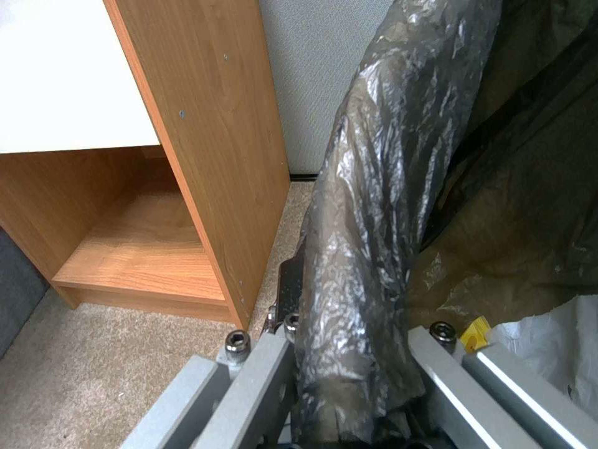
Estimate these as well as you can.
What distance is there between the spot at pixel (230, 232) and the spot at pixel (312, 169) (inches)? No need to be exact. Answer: 10 inches
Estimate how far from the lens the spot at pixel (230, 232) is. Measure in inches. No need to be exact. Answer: 17 inches
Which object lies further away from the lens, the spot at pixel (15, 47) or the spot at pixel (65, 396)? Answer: the spot at pixel (65, 396)
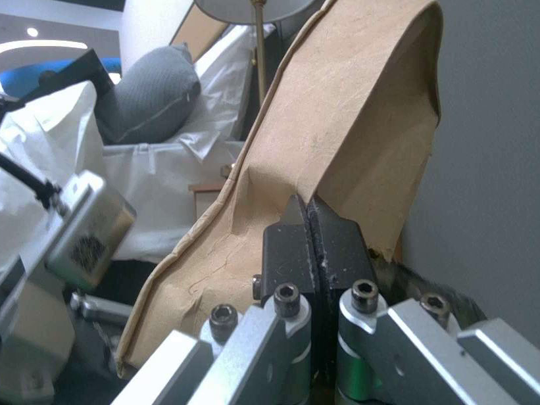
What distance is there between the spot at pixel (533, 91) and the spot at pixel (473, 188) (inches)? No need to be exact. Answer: 4 inches
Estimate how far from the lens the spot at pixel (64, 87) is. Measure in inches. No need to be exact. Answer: 26 inches
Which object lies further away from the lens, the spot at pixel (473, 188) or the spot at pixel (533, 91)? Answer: the spot at pixel (473, 188)
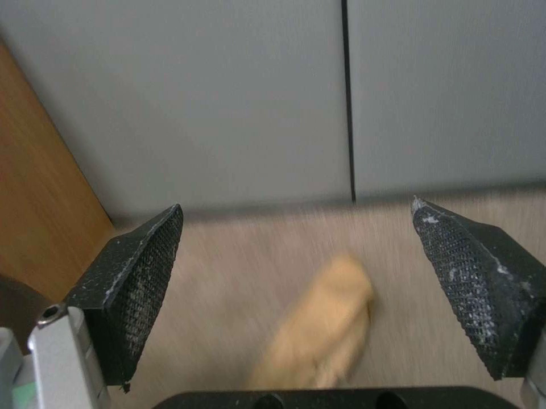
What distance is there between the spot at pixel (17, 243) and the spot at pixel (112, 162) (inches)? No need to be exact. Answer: 7 inches
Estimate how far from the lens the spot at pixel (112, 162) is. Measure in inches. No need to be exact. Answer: 20 inches
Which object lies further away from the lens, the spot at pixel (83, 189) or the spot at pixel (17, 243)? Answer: the spot at pixel (83, 189)
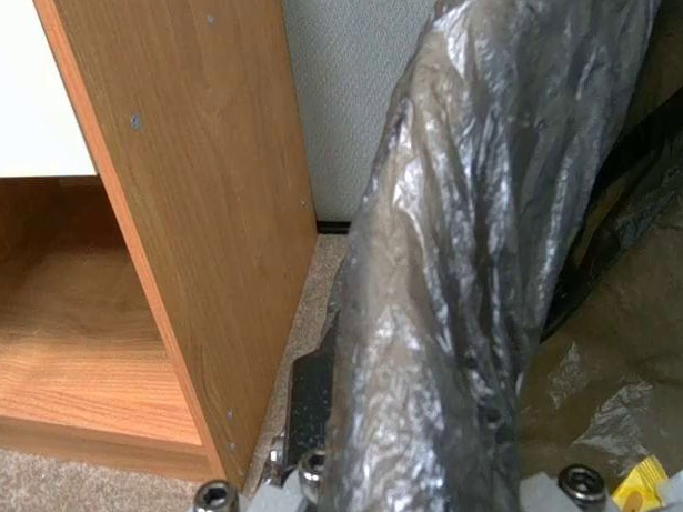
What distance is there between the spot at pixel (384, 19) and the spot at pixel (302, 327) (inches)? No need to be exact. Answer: 10 inches
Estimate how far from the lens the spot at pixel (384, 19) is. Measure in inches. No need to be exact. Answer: 18 inches
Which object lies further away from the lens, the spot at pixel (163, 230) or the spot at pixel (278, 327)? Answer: the spot at pixel (278, 327)
